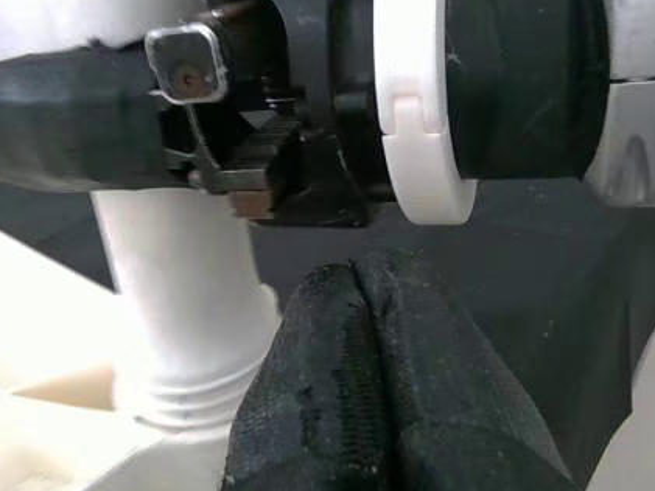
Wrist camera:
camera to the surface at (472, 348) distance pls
7.0 centimetres
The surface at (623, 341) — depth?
35.1 centimetres
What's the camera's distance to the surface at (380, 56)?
10.0 centimetres
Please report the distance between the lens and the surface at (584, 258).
34.9 centimetres
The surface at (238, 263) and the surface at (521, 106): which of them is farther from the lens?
The surface at (238, 263)
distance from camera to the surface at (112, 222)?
16.4 centimetres
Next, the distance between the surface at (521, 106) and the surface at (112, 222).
10.8 centimetres
